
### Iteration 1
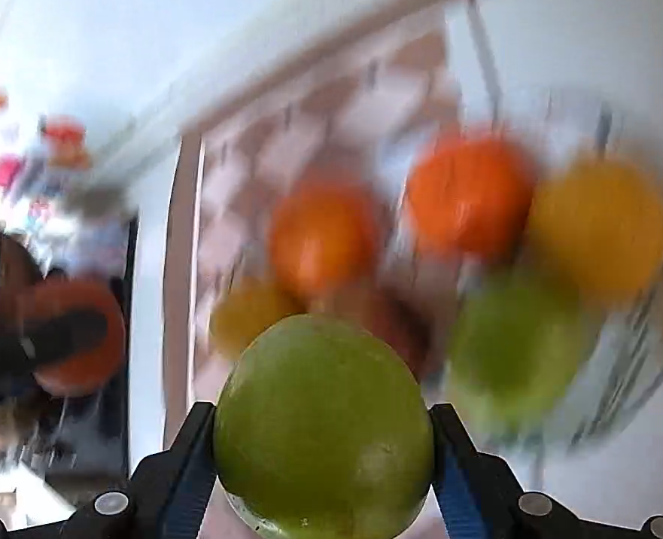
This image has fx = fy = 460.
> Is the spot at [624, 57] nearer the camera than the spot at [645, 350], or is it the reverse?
The spot at [645, 350]
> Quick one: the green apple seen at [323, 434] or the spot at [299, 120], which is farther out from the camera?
The spot at [299, 120]
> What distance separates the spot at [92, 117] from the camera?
About 43.4 centimetres
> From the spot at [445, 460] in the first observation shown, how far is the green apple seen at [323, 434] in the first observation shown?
About 3.0 centimetres
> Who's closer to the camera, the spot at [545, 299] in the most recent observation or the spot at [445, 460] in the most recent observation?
The spot at [445, 460] in the most recent observation

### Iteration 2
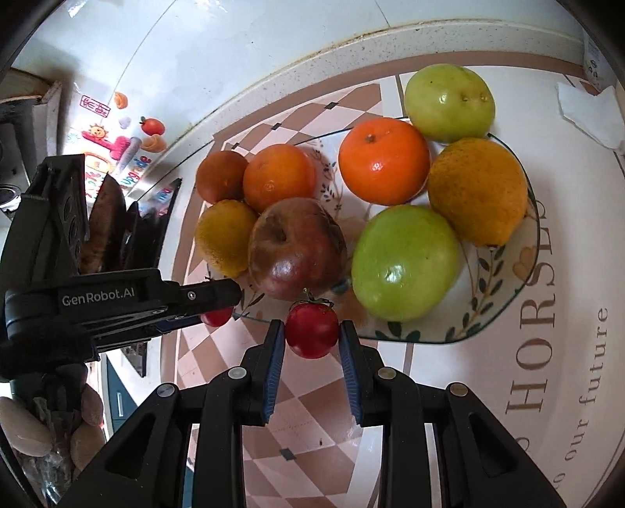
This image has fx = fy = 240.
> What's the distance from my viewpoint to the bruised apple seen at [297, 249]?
About 13.0 centimetres
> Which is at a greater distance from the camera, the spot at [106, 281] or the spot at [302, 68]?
The spot at [302, 68]
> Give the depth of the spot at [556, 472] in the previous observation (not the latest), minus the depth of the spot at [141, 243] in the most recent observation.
-21.9 centimetres
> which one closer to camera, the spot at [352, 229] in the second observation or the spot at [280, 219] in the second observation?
The spot at [280, 219] in the second observation
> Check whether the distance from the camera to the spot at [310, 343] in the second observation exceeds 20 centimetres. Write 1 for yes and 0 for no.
0
